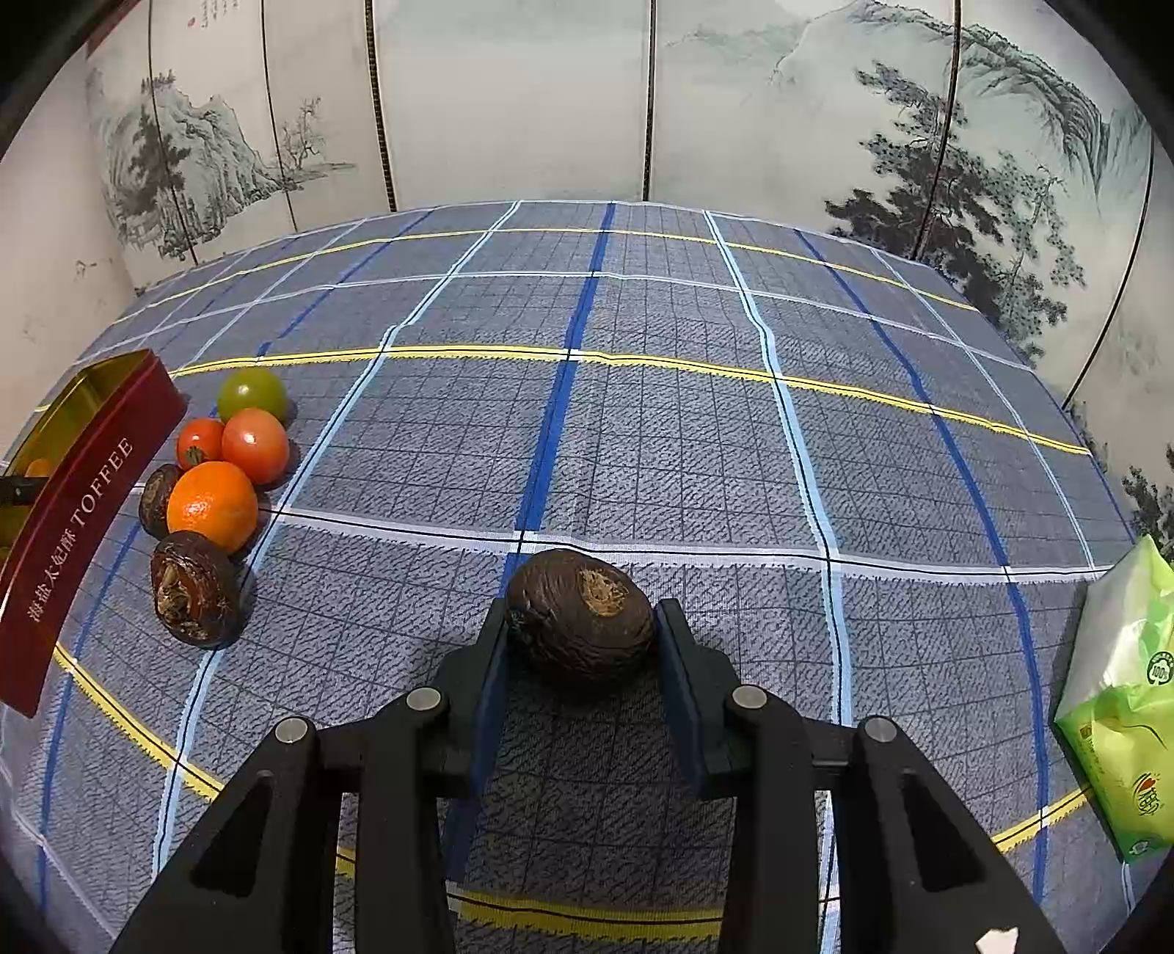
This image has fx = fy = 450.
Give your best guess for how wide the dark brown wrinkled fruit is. The dark brown wrinkled fruit is roughly 3.8 cm across.
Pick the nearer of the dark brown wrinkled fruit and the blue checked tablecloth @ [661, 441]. Between the dark brown wrinkled fruit and the blue checked tablecloth, the lens is nearest to the dark brown wrinkled fruit.
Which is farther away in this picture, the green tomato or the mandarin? Between the green tomato and the mandarin, the more distant from the lens is the green tomato.
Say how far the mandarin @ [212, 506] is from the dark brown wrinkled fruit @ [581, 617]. From the mandarin to the dark brown wrinkled fruit it is 13.7 cm.
